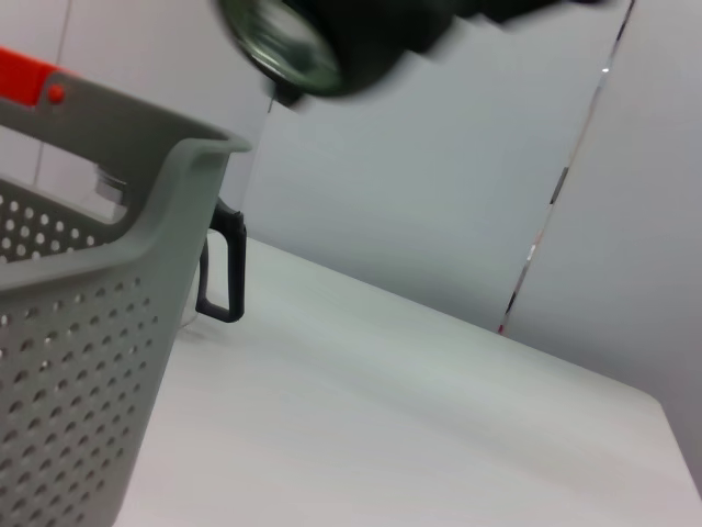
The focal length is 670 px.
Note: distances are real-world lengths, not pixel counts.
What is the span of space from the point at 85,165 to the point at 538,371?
516mm

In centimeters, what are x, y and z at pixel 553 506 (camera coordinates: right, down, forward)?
(14.8, 16.8, 47.4)

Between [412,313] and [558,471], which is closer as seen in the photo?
[558,471]

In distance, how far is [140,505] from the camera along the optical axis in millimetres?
345

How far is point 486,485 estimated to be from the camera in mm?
472

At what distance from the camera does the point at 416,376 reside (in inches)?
24.66

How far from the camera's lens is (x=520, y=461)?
1.722 ft

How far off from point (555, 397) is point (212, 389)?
1.224 feet

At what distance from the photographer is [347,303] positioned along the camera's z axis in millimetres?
775

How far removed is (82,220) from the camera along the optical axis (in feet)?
1.119

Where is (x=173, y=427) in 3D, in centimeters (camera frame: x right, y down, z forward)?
(-10.6, 10.1, 42.2)

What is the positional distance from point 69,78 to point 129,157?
0.052 metres

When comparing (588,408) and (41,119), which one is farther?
(588,408)

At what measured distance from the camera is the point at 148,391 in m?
0.286

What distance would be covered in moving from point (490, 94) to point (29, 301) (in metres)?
0.745

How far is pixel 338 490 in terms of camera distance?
16.16 inches

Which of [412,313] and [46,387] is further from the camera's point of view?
[412,313]

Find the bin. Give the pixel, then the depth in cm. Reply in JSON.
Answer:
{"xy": [89, 284], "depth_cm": 21.3}
